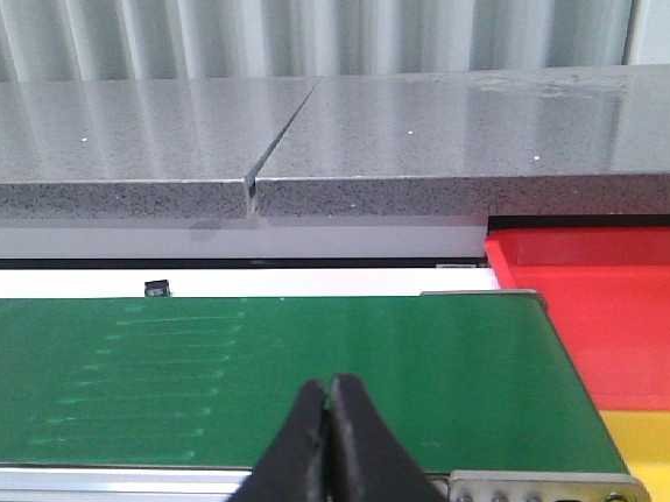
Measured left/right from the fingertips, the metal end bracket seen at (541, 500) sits eight centimetres right.
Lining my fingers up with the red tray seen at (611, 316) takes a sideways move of twenty-two centimetres right.
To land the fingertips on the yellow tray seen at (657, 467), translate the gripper eighteen centimetres right, fifteen centimetres down and seventeen centimetres forward.
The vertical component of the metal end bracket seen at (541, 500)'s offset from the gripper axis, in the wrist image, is ten centimetres down.
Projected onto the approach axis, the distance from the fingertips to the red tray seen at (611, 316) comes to thirty-three centimetres.
